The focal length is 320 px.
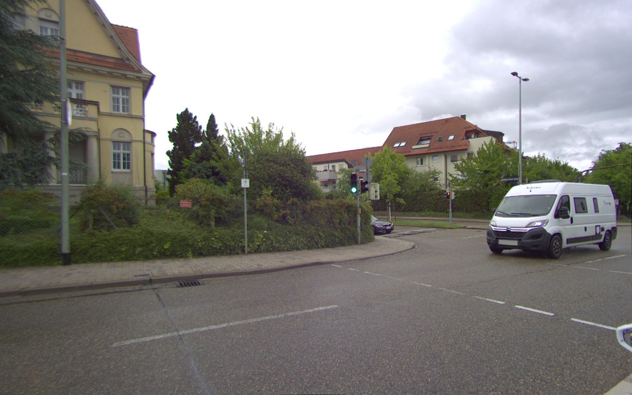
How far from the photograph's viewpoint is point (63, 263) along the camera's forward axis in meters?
7.44

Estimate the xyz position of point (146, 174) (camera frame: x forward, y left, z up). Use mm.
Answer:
(24898, 13163, 1883)

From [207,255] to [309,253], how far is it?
2.95 metres

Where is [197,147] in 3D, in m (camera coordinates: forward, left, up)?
(21.11, 7.92, 3.27)

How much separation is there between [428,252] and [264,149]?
7.24m

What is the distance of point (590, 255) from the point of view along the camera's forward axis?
1007 centimetres

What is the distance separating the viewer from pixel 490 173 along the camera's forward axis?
35138 mm

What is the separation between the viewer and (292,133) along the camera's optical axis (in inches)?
677

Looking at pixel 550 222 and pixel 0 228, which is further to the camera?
pixel 550 222

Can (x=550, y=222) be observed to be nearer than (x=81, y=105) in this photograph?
Yes

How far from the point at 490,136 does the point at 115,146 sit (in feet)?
141

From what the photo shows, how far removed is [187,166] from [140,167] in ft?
12.1

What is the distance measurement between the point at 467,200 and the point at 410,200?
7.58 m

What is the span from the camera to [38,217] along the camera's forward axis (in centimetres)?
867

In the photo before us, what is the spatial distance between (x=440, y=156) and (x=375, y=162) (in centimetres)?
925

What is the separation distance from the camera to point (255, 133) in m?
16.9

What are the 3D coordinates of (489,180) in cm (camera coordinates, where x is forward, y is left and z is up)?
(3449, -1824, 195)

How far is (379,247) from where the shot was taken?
1216cm

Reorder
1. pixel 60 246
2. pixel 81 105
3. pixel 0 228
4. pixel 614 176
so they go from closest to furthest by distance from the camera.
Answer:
pixel 60 246 → pixel 0 228 → pixel 81 105 → pixel 614 176

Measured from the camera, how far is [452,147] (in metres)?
44.6

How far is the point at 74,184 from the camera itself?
55.1 feet

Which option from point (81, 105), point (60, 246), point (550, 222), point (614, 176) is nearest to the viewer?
point (60, 246)

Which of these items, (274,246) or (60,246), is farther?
(274,246)
